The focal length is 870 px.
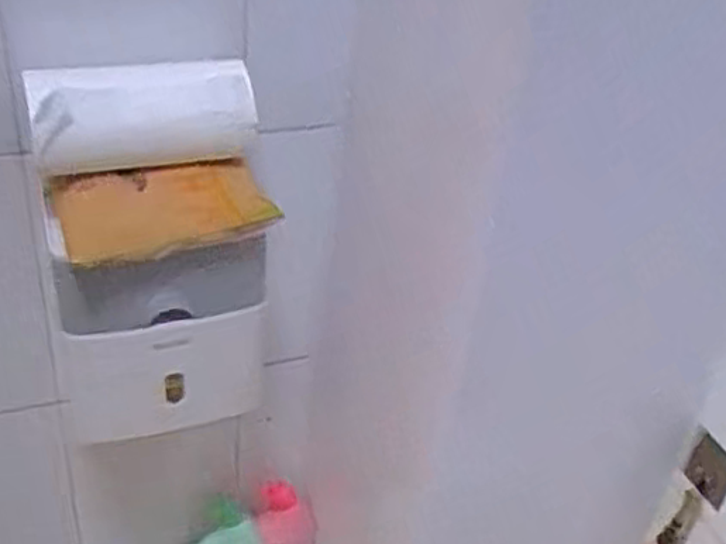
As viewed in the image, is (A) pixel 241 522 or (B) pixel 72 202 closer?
(B) pixel 72 202

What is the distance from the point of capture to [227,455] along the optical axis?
1.07 meters

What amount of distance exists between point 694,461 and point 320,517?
1.533 ft

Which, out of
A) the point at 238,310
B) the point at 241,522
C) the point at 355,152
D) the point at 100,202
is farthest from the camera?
the point at 241,522

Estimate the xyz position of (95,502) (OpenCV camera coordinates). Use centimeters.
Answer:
(-31.2, 26.8, 100.1)

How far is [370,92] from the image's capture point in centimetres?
81.4

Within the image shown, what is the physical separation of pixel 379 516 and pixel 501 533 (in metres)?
0.15

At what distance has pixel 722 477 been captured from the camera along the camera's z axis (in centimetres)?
85.7

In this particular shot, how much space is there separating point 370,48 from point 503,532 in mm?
645

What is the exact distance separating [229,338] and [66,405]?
21.6 cm

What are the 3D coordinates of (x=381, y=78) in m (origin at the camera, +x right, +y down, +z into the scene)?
(0.017, -0.176, 0.793)

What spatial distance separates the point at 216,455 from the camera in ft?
3.54

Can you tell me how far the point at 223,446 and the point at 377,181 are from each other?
387 millimetres

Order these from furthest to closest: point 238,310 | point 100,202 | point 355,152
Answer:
point 355,152 → point 238,310 → point 100,202

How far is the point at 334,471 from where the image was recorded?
1091 mm

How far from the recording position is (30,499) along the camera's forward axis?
0.97 m

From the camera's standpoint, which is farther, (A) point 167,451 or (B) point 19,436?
(A) point 167,451

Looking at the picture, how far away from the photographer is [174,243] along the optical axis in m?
0.71

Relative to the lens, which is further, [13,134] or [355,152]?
[355,152]

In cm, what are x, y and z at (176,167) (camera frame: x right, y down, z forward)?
(-15.2, -8.6, 70.9)

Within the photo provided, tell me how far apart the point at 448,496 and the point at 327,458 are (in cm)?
16.2

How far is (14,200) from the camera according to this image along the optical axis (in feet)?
2.28

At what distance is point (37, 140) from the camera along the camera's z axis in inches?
26.57
